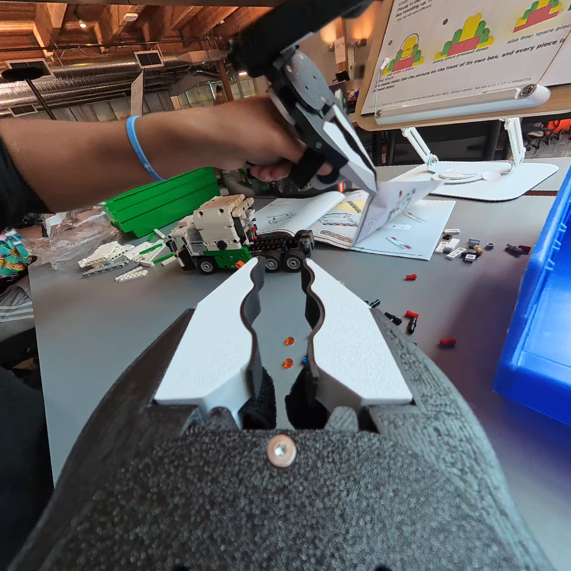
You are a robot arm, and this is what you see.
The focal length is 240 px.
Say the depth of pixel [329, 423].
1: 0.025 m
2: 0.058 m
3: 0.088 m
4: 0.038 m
2
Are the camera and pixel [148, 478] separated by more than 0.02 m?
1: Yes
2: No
1
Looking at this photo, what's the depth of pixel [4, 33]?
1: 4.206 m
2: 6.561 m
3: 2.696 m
1
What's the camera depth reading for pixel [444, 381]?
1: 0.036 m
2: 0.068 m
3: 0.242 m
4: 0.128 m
2
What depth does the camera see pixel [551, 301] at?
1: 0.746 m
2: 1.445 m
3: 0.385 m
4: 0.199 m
4
